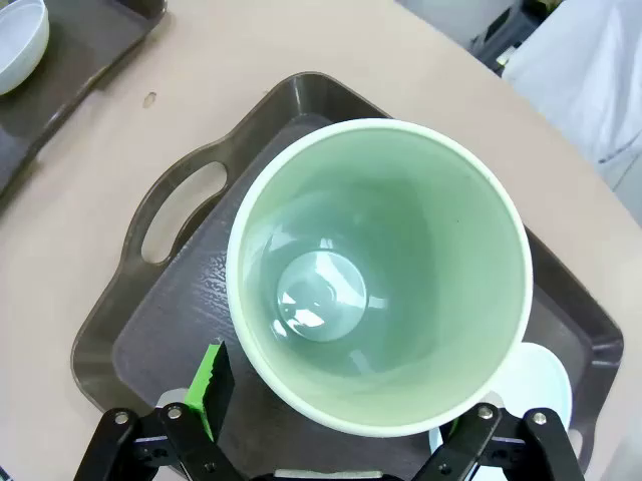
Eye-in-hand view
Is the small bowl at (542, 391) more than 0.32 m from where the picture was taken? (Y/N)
N
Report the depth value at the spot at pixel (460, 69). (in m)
about 0.306 m
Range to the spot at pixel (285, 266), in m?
about 0.214 m
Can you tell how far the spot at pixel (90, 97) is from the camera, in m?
about 0.255 m
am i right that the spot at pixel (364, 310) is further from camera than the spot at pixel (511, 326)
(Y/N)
Y
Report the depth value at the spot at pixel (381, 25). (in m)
about 0.303 m
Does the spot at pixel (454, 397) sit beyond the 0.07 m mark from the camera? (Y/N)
Y
